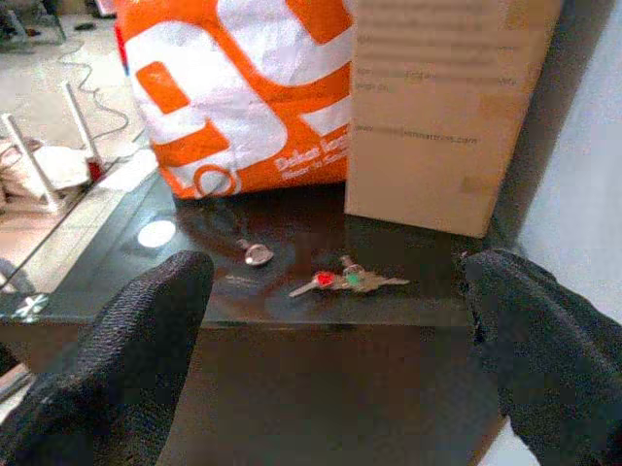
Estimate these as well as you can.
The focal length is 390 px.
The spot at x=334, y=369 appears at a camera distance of 44.0 centimeters.
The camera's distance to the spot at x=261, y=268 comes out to 45.2 centimeters.
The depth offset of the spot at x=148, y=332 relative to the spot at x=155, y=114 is -41.8 centimeters.
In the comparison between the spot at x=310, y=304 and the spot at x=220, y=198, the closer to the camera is the spot at x=310, y=304.
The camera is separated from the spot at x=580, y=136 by 37.7 centimeters.
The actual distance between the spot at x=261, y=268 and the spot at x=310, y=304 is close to 7.8 centimeters.
